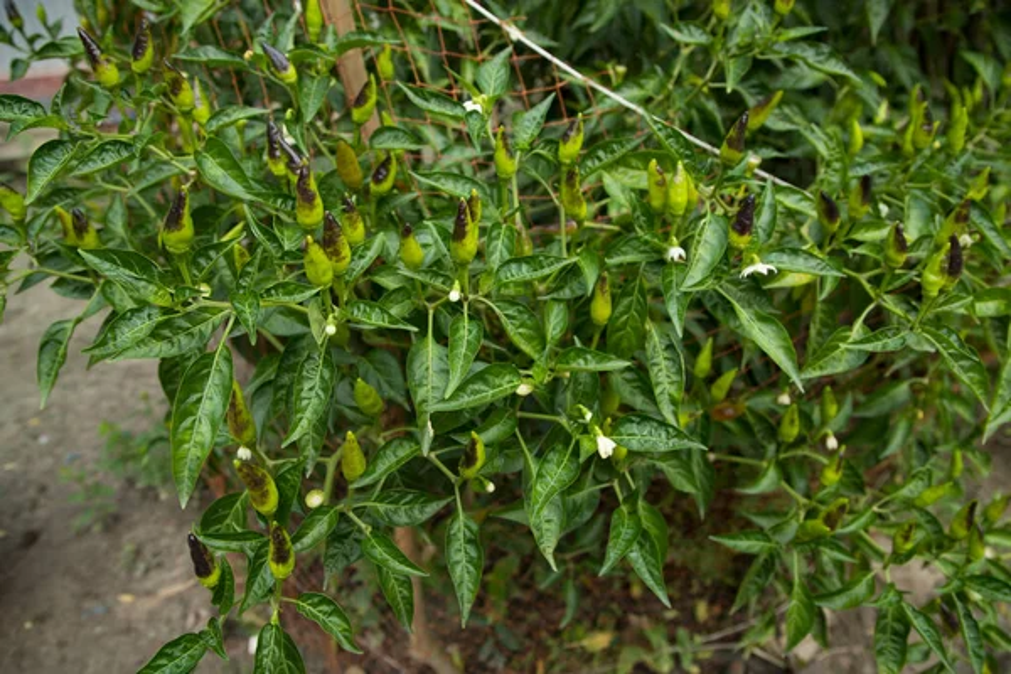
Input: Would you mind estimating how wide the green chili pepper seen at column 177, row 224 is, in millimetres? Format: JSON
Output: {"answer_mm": 14}
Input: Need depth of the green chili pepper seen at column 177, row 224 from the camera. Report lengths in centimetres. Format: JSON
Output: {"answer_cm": 54.1}
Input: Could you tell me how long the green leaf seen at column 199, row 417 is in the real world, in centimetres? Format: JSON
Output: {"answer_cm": 7.0}
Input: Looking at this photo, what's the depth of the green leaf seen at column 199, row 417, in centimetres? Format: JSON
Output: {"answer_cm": 52.5}
